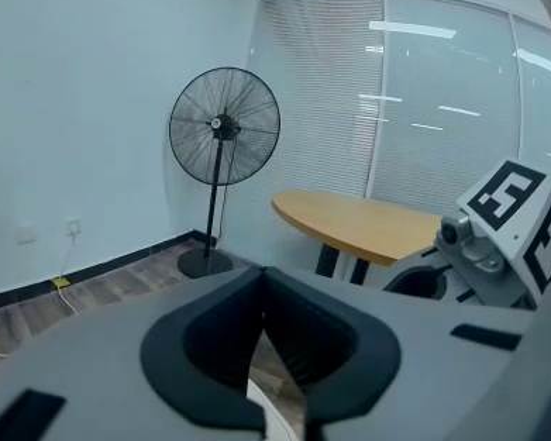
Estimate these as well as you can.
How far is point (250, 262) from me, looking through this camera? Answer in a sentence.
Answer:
The camera is 1.9 metres from point (250, 262).
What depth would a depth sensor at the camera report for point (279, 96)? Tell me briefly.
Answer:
Roughly 1.5 metres from the viewpoint.
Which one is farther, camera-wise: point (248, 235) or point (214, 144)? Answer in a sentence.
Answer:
Point (248, 235) is the farther one.
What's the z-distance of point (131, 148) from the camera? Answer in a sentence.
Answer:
Its depth is about 1.2 metres.
